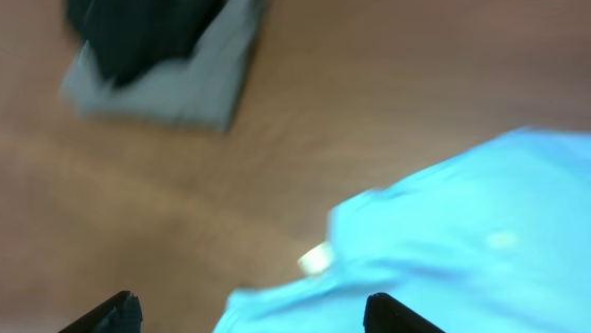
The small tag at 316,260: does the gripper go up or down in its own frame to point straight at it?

down

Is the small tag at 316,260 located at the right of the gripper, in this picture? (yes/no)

yes

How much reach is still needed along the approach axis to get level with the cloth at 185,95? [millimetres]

393 millimetres

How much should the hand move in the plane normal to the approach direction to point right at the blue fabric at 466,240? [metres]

0.214 metres to the right and 0.120 metres down

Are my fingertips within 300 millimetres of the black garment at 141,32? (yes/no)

no

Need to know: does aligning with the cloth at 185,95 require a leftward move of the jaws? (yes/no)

yes

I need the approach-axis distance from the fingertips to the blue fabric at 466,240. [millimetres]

216 millimetres

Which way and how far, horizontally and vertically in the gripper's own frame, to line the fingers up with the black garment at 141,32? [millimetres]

146 millimetres to the left and 69 millimetres up

